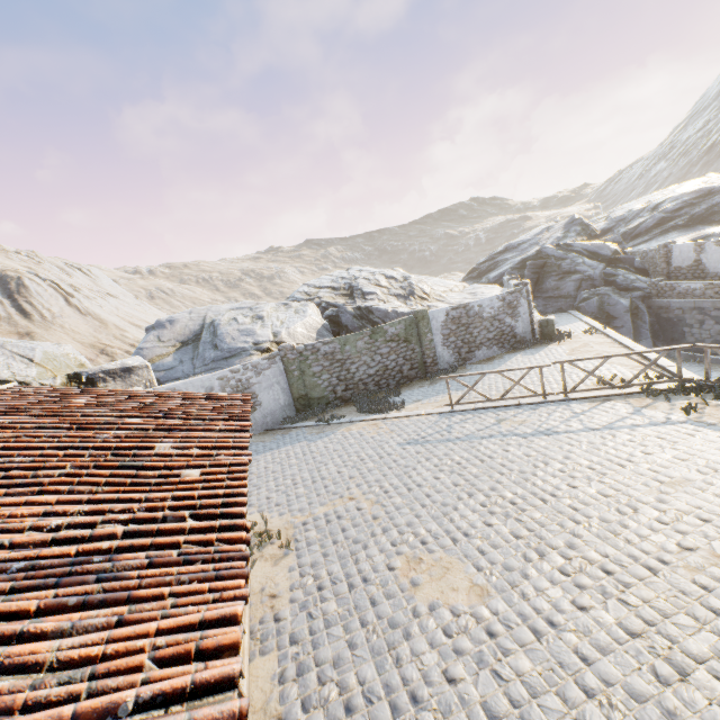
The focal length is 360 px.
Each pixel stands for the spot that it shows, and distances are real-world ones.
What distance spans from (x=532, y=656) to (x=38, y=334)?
126 ft

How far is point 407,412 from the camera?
1316 cm

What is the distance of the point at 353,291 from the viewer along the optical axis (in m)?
24.5

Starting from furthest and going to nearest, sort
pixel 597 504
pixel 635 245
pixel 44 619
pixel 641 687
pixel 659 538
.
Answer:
1. pixel 635 245
2. pixel 597 504
3. pixel 659 538
4. pixel 641 687
5. pixel 44 619

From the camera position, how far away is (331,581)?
6297 millimetres

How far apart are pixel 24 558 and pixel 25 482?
1.29m

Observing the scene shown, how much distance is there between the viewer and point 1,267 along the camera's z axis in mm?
35688

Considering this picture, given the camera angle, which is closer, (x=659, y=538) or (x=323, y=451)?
(x=659, y=538)

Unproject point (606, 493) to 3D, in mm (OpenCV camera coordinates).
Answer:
(4673, 2523, 6812)

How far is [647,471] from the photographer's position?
7.13 meters

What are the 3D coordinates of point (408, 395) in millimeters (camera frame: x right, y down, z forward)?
(2068, 1497, 15211)

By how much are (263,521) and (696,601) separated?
7.73 m

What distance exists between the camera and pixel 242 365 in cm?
1455

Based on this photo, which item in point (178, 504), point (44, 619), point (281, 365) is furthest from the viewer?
point (281, 365)

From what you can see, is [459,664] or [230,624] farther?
[459,664]

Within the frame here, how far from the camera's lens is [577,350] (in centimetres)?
1579

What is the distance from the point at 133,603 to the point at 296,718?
3668 mm

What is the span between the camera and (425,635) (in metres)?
4.96

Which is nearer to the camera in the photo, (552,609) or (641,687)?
(641,687)

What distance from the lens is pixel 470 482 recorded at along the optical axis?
26.8 ft

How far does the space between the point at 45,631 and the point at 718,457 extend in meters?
10.1

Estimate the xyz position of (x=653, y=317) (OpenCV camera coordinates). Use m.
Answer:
(18.13, -2.61, 22.27)

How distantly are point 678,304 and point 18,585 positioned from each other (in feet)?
90.5
